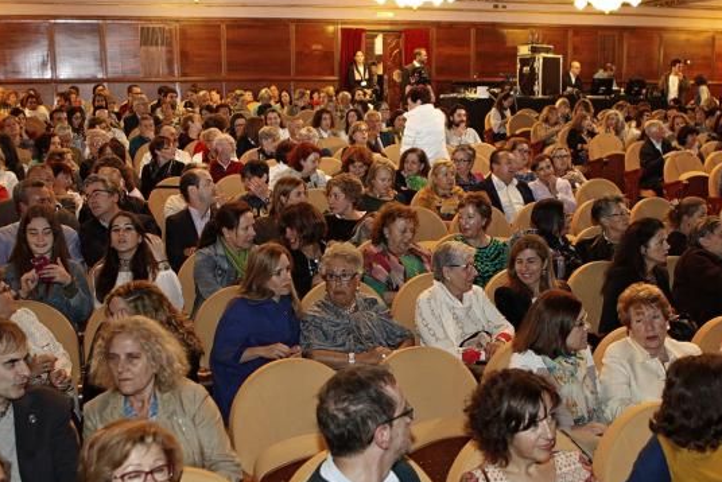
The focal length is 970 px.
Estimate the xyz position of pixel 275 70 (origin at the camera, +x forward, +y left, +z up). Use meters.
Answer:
(17.98, 1.54, 3.07)

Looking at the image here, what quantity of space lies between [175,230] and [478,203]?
78.6 inches

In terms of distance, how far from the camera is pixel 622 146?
1230cm

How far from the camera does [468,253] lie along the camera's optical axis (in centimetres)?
460

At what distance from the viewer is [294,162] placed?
327 inches

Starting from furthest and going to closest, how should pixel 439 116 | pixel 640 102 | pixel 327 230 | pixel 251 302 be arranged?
pixel 640 102
pixel 439 116
pixel 327 230
pixel 251 302

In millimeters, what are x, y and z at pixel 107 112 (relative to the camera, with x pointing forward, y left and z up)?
(11697, 2974, 1496)

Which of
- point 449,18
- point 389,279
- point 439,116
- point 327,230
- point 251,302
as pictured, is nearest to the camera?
point 251,302

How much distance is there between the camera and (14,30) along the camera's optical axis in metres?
16.8

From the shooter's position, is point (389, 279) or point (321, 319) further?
point (389, 279)

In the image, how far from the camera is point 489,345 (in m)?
4.55

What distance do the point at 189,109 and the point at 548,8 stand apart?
8829 millimetres

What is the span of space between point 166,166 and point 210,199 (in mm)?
2377

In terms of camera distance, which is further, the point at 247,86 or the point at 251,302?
the point at 247,86

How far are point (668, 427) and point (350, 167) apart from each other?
5.22m

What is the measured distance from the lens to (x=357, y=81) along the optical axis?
677 inches

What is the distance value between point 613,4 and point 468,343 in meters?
12.2

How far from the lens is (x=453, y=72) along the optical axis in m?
18.9

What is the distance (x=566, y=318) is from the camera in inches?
142

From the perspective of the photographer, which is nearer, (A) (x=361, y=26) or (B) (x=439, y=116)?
(B) (x=439, y=116)

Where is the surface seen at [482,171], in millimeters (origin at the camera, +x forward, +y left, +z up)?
(10605, -1332, 750)

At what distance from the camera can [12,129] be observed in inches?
400

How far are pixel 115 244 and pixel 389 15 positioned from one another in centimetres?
1404
